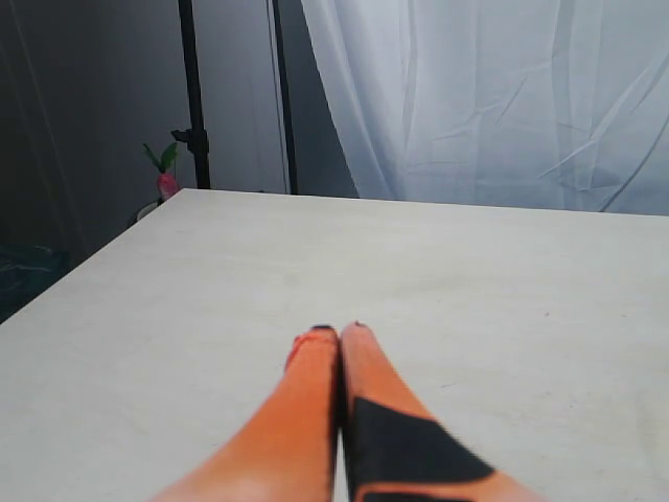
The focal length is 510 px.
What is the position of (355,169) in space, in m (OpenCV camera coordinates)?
(0.037, -0.093, 0.836)

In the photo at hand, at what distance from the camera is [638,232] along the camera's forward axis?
0.59m

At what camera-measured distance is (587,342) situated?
1.406ft

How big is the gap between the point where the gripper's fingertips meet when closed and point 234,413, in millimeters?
279

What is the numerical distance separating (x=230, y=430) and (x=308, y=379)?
297 millimetres

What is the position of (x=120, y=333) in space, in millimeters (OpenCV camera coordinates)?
(-187, 93, 457)

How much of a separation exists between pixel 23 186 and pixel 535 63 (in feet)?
4.52

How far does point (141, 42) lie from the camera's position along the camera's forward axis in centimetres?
116.5

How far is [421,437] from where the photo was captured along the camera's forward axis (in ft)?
0.24

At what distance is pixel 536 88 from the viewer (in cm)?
69.1

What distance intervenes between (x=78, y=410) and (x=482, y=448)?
0.933ft

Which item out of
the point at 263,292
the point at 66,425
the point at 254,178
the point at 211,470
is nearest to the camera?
the point at 211,470

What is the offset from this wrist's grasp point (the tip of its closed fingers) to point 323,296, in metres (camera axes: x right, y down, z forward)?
(-0.011, 0.035, 0.379)

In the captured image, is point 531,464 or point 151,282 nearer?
point 531,464

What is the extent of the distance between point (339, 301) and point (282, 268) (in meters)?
0.09

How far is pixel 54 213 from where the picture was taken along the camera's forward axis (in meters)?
1.48

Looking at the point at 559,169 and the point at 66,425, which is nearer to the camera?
the point at 66,425

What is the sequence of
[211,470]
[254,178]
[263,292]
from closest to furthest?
[211,470]
[263,292]
[254,178]

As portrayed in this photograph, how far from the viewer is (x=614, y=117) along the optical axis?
2.250ft

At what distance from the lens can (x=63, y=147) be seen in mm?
1373

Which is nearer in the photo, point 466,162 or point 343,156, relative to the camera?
point 466,162

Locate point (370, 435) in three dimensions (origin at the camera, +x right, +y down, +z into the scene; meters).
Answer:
(0.005, 0.030, 0.074)

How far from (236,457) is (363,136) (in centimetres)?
76.1

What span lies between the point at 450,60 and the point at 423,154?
13.6cm

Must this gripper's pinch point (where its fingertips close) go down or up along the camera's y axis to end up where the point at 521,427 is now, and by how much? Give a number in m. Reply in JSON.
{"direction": "down", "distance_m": 0.104}

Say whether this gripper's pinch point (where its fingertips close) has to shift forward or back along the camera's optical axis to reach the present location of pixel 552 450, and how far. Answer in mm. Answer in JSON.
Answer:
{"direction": "forward", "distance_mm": 217}

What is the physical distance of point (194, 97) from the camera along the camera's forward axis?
2.463 ft
